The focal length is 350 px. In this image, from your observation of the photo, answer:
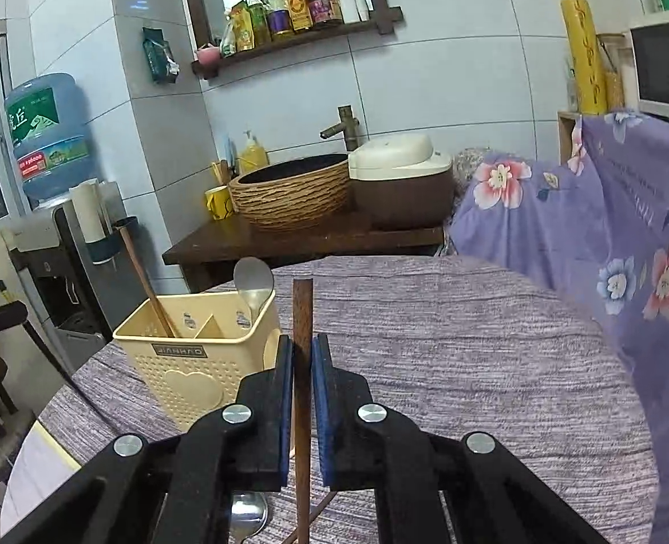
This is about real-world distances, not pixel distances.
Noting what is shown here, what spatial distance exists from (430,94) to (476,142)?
8.80 inches

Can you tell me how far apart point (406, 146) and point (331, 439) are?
27.56 inches

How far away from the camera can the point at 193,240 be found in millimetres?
1021

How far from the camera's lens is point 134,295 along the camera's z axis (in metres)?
1.034

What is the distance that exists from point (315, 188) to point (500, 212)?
436mm

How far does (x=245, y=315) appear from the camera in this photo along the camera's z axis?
30.5 cm

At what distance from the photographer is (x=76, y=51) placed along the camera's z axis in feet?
2.452

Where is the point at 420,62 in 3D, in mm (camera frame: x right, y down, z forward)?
(294, -672, 975)

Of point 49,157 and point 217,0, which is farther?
point 217,0

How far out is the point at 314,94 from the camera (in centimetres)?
109.3

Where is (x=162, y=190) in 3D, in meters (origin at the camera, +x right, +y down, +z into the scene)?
(-0.528, -0.251, 0.976)

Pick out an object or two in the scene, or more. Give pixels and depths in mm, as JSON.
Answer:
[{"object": "metal spoon", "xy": [246, 516], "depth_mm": 231}, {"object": "holder", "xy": [185, 361], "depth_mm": 254}, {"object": "brown wooden chopstick", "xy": [301, 320], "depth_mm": 116}]

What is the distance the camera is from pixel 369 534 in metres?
0.219

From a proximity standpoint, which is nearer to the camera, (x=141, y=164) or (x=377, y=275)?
(x=377, y=275)

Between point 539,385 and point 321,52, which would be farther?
point 321,52

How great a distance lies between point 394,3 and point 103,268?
124.5 centimetres

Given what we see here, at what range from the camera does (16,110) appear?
0.619 m

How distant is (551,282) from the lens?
63.2 cm
